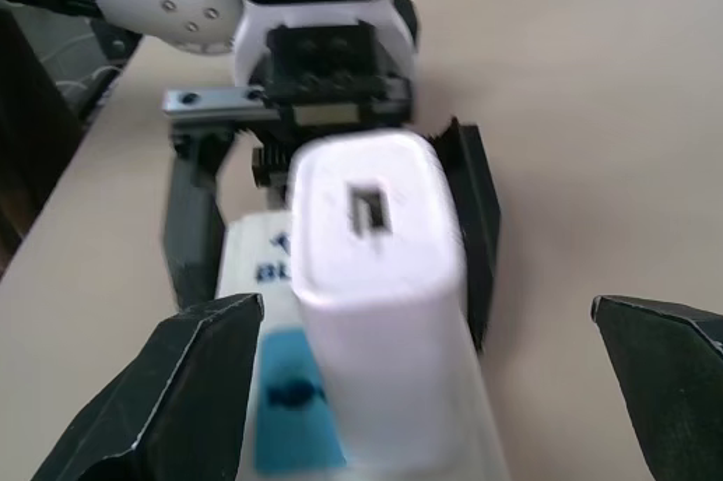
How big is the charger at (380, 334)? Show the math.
Physical size ≈ 6.1 cm
Edge pixels: (372, 132), (386, 470)
Apparent size = √((386 - 372)² + (470 - 132)²) = 338 px
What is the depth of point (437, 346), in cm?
8.1
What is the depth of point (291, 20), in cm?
17.9
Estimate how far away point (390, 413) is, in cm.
8.6
